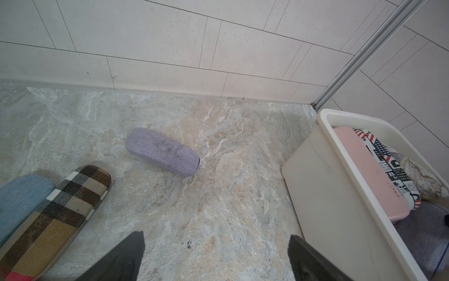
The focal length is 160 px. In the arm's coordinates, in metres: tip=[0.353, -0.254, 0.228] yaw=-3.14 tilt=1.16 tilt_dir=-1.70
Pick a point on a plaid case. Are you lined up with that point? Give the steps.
Plaid case: at (33, 247)
Where the gripper would land if lowered vertically: (181, 264)
Offset right in the image ≈ -0.195 m
Offset up in the image ≈ 0.011 m
Image right, in the arm's axes = (cos(yaw), sin(yaw)) = (cos(-3.14), sin(-3.14)) = (-1.000, -0.002)
Image up, in the arm's axes = (-sin(yaw), cos(yaw)) = (0.002, -1.000)
Move = offset right × image right + offset up × image up = -0.195 × (-1.000, -0.002) + 0.011 × (0.002, -1.000) = (0.195, -0.011) m
Target = tip + move = (0.353, -0.254) + (0.195, -0.011) = (0.548, -0.265) m
Length of the move = √(0.195² + (-0.011)²) = 0.195 m
Lined up (within 0.02 m)? 0.195 ≥ 0.02, so no
